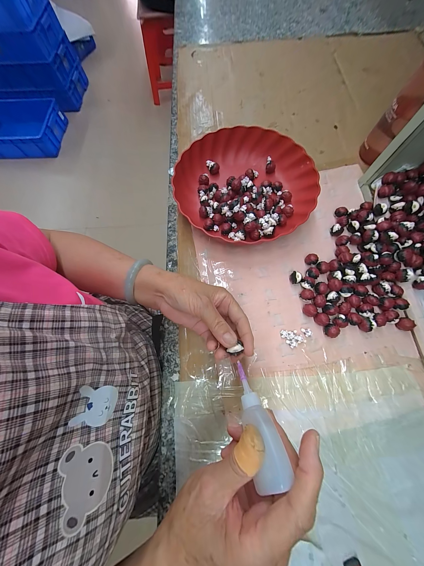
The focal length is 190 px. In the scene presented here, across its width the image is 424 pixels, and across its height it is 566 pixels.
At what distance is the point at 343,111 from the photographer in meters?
0.447

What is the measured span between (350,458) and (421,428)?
10.6cm

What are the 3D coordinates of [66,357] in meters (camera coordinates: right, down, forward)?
(-0.125, 0.064, 0.164)

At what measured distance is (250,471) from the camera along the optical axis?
13.5 centimetres

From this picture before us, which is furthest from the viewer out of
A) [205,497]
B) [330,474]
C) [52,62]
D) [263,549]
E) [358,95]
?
[52,62]

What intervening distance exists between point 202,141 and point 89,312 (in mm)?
356

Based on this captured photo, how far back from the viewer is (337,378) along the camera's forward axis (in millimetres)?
275

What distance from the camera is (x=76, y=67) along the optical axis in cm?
172.0

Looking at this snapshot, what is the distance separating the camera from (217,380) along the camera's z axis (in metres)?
0.278

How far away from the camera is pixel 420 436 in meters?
0.253

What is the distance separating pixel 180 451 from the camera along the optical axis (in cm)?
25.6

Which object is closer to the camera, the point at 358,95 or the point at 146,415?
the point at 146,415

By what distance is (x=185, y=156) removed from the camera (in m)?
0.357

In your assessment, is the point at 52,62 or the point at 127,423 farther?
the point at 52,62

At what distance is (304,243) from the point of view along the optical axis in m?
0.342

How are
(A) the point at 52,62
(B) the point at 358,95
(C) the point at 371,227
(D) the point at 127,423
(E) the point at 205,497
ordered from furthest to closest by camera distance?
(A) the point at 52,62 > (B) the point at 358,95 > (C) the point at 371,227 > (D) the point at 127,423 > (E) the point at 205,497

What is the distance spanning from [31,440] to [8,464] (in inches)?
0.52

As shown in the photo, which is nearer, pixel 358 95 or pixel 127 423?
pixel 127 423

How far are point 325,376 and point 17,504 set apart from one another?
0.327m

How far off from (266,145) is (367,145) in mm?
207

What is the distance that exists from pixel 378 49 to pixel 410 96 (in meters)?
0.431

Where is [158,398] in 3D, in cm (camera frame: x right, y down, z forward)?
(-7.5, 16.2, 26.9)

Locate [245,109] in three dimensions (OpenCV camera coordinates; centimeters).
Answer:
(8.2, -42.3, 46.7)
